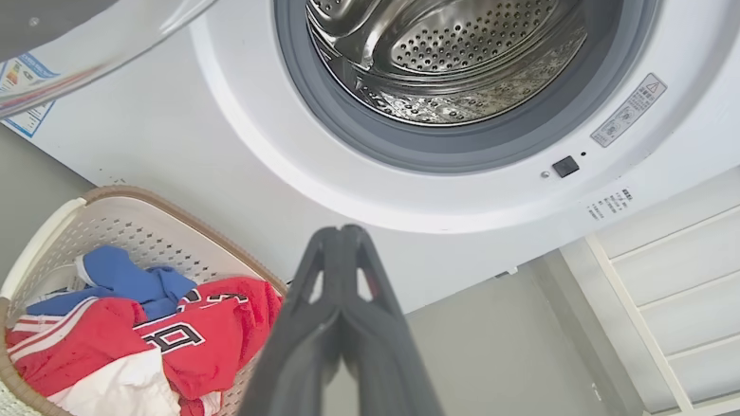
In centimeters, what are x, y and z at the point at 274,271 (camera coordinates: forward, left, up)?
(66.2, 13.6, -9.1)

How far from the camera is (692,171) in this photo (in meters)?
0.492

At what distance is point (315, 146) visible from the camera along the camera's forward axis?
20.91 inches

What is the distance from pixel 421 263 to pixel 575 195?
0.681ft

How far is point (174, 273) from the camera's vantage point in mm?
537

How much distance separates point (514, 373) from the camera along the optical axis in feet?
4.165

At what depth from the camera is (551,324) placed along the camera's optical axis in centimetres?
165.6

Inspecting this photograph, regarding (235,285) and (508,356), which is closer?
(235,285)

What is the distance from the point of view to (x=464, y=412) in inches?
39.58

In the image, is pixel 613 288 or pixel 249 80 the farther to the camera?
pixel 613 288

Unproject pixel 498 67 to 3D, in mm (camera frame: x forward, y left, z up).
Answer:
(834, -227, 249)

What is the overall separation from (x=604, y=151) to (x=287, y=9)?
360 mm

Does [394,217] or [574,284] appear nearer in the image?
[394,217]

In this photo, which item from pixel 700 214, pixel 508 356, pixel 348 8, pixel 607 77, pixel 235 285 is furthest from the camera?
pixel 700 214

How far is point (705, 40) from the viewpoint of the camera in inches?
16.44

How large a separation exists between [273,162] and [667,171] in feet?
1.406

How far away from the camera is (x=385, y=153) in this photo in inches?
21.04

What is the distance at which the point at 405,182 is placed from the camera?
1.828 feet

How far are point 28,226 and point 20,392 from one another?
0.262m

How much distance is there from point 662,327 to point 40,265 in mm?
2136

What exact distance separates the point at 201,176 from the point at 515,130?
1.202 feet

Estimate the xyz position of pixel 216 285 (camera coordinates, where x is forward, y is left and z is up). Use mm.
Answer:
(541, 180, -91)

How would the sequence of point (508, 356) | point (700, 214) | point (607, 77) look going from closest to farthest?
1. point (607, 77)
2. point (508, 356)
3. point (700, 214)
